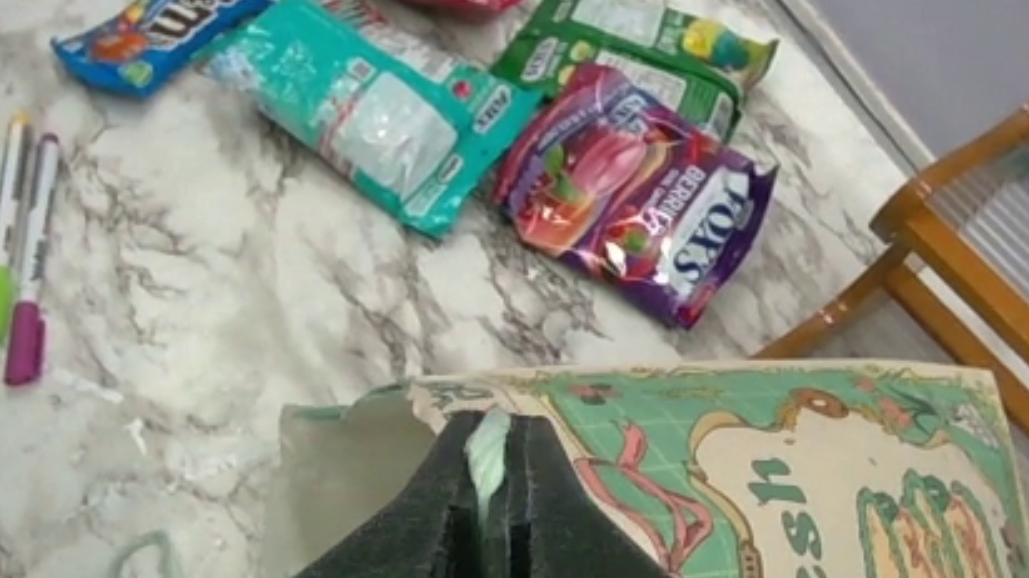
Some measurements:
<question>The purple-pink packet at (614,186): how wide? Tell me briefly.</question>
<answer>roughly 147mm</answer>
<question>Pick the farther one: the teal packet at (406,128) or the green packet at (684,61). Tell me briefly.</question>
<answer>It's the green packet.</answer>
<question>how far the teal packet at (406,128) from the purple-pink packet at (614,186)
Tell me briefly.</question>
<answer>Around 122mm.</answer>
